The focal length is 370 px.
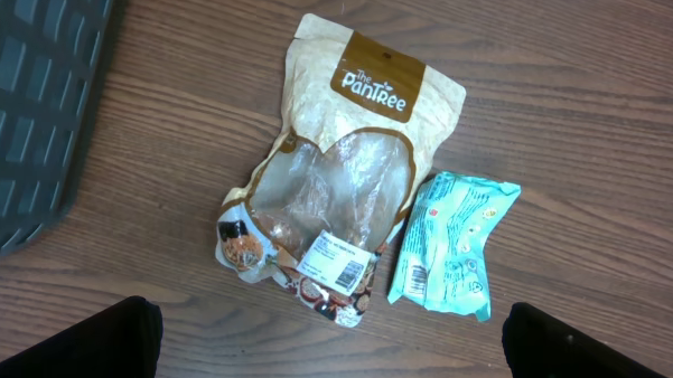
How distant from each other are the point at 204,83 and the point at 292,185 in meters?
0.119

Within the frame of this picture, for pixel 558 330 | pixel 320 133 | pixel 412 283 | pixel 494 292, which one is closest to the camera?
pixel 558 330

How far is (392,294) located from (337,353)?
0.230 feet

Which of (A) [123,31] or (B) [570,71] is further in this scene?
(B) [570,71]

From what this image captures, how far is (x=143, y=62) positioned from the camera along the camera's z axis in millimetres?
297

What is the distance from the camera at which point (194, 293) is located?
0.979ft

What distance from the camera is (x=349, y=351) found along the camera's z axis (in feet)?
1.020

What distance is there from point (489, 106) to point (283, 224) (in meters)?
0.210

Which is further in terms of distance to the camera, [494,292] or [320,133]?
[494,292]

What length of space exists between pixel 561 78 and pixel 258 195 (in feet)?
0.956

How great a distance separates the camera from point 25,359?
2.38 inches

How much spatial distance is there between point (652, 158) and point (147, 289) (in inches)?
18.36

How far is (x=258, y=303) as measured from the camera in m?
0.303

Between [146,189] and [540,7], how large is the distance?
383mm

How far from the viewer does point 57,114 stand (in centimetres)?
22.3

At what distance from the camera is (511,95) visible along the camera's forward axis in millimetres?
329

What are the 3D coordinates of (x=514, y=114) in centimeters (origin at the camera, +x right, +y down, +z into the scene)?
(16.0, -6.7, 32.9)

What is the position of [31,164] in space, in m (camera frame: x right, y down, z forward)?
(-0.181, -0.014, 0.211)

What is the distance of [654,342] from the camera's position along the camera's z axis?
13.34 inches

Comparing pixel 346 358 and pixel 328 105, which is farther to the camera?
pixel 346 358

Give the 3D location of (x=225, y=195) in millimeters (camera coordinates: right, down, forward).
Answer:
(-93, 5, 302)

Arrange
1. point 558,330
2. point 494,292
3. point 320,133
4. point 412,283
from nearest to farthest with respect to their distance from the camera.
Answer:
point 558,330, point 320,133, point 412,283, point 494,292

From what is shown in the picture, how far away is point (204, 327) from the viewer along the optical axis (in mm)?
299
